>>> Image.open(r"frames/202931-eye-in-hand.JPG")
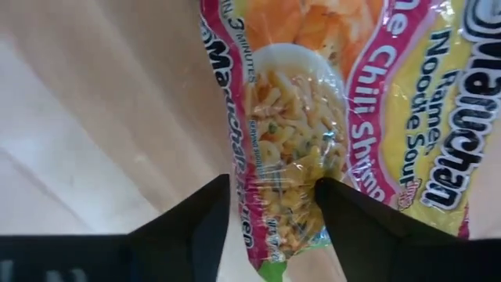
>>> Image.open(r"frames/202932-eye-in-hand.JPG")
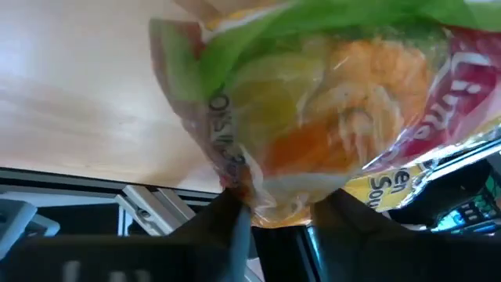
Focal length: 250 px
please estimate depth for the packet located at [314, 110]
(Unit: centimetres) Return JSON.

{"answer_cm": 6.7}

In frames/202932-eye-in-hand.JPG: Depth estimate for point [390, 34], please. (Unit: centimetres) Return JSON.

{"answer_cm": 6.9}

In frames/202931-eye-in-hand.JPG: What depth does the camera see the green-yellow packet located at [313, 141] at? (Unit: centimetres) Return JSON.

{"answer_cm": 9.1}

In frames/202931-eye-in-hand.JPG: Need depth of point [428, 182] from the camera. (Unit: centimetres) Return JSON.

{"answer_cm": 11.2}

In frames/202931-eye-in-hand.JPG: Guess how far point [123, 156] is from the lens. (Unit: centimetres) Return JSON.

{"answer_cm": 11.5}

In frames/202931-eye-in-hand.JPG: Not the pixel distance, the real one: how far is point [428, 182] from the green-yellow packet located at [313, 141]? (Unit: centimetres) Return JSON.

{"answer_cm": 6.3}

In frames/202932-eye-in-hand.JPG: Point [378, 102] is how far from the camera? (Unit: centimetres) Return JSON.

{"answer_cm": 7.0}

